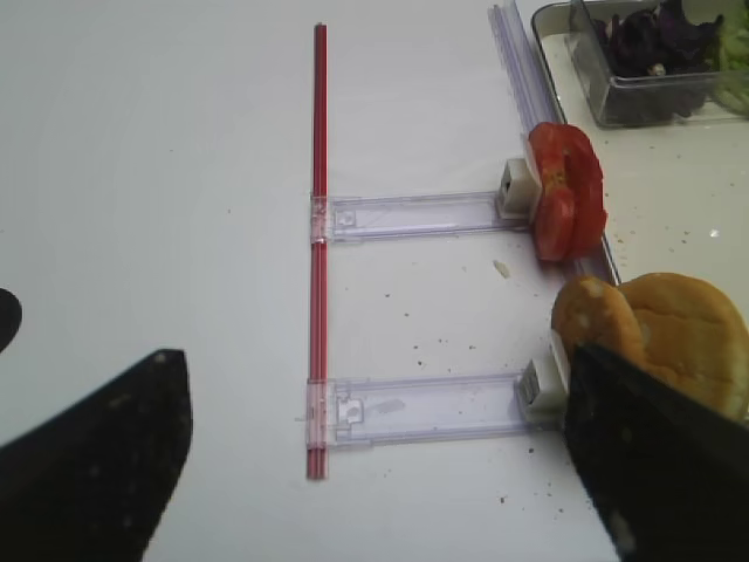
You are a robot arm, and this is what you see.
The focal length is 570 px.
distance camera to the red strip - 0.375 m
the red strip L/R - Left
